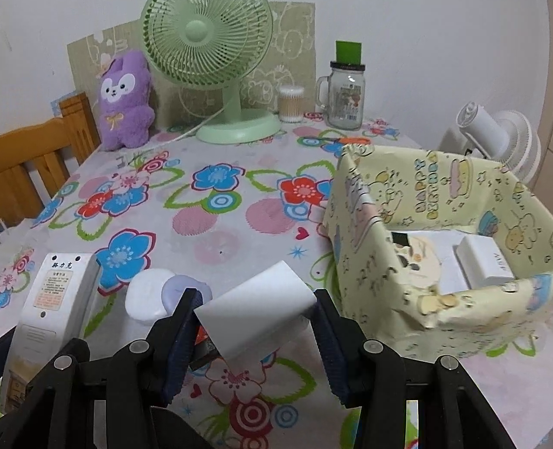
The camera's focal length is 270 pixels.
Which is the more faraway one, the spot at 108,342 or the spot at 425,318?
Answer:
spot at 108,342
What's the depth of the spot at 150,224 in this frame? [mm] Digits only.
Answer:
288
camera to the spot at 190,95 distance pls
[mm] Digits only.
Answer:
546
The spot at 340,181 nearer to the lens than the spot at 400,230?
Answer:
Yep
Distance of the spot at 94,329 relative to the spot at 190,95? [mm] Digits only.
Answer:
541
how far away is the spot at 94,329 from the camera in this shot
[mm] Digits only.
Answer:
178
